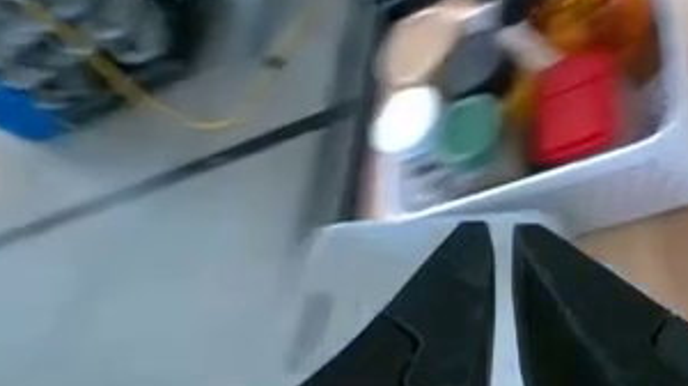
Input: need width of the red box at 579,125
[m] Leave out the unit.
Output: 0.052
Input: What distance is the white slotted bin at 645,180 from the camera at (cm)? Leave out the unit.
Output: 40.1
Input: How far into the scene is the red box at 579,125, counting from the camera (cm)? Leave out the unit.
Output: 40.2
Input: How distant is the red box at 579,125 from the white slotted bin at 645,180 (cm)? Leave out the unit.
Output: 4.7
